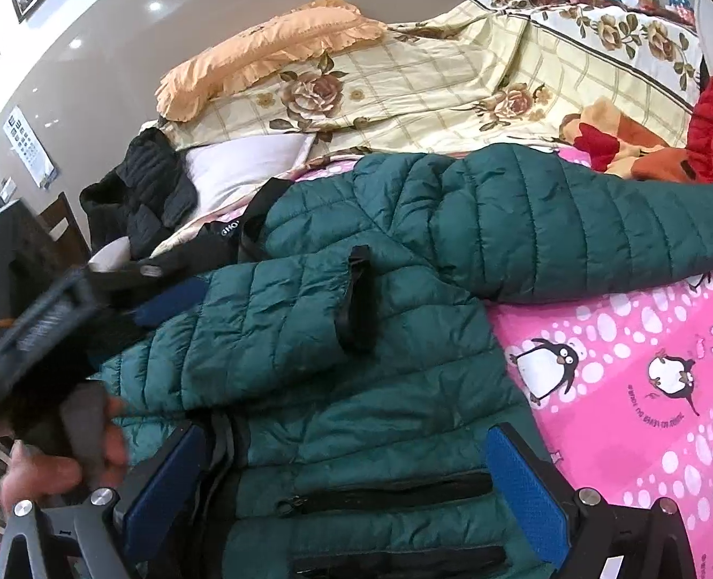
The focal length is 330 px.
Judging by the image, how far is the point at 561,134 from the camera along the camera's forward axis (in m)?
0.462

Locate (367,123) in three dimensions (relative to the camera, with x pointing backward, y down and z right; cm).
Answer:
(-84.0, -46.4, 3.5)

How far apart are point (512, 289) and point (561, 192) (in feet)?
0.321

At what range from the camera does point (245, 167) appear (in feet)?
2.517

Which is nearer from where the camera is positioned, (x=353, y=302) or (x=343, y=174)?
(x=353, y=302)

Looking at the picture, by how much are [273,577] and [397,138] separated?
917 mm

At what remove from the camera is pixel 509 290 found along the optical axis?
0.793 feet

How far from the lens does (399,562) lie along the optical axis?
0.123 metres

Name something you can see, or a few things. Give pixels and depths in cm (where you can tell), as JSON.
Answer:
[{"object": "pink penguin-print sheet", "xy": [659, 391]}, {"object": "pocket zips", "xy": [391, 493], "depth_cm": 15.2}, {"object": "dark green quilted puffer jacket", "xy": [370, 380], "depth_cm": 21.8}, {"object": "floral cream quilt", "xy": [445, 81], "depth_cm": 80.5}]

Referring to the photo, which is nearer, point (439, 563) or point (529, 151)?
point (439, 563)

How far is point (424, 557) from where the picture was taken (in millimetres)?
121

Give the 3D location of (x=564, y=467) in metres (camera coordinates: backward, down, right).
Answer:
(-0.150, 0.103, 0.130)

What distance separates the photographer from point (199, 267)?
5.41 inches

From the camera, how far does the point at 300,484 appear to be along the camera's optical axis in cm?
17.2

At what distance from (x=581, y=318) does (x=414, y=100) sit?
81.5cm

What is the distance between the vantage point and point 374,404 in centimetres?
20.3

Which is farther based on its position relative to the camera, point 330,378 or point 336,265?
point 336,265

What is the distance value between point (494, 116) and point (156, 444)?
983 mm
